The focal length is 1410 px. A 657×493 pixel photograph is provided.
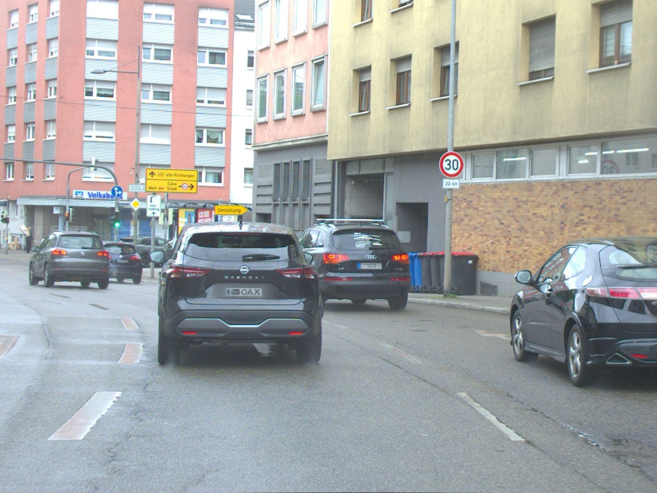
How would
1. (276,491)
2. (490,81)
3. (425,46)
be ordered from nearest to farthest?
1. (276,491)
2. (490,81)
3. (425,46)

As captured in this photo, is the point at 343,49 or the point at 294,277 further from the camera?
the point at 343,49

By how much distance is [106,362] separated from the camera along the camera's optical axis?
15904 mm

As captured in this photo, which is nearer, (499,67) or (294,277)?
(294,277)

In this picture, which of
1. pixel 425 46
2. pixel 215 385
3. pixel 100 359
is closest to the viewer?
pixel 215 385

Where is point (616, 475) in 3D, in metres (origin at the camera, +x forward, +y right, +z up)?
(8.88, 1.82, -1.44)

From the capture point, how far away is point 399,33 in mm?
40246

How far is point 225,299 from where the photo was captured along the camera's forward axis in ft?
48.3

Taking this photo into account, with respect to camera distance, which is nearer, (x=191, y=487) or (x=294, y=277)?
(x=191, y=487)

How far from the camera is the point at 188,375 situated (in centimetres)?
1461

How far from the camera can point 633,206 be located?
2842cm

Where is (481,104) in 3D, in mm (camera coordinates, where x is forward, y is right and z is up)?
(34687, 3765, 3480)

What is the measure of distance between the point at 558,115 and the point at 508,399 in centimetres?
1873

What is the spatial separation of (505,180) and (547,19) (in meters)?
4.49

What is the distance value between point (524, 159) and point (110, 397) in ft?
90.9

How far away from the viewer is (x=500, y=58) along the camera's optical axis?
111 feet

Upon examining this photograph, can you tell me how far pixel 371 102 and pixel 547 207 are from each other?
12.2 metres

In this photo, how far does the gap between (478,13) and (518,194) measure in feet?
15.7

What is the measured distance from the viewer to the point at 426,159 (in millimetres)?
39413

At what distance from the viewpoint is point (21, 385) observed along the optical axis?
1356cm

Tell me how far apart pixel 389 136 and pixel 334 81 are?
6.19 m

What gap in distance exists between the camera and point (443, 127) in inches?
1456

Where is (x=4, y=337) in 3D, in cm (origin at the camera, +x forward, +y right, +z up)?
(1926, -442, -123)
